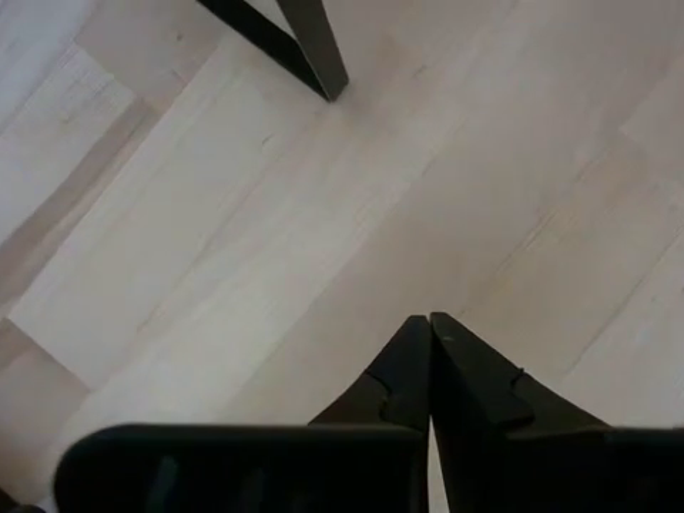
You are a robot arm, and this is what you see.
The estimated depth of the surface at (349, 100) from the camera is 19.1 centimetres.
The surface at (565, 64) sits 18.0 centimetres from the camera.
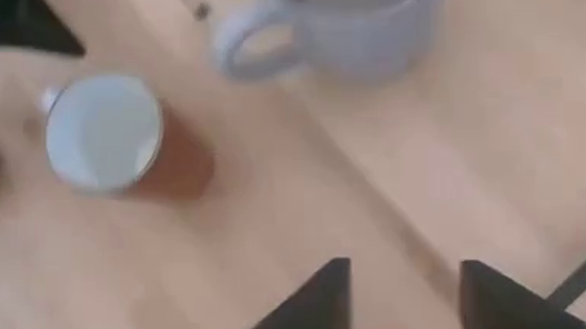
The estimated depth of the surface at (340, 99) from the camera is 31.8 centimetres.
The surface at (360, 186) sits 45.0 centimetres from the camera.
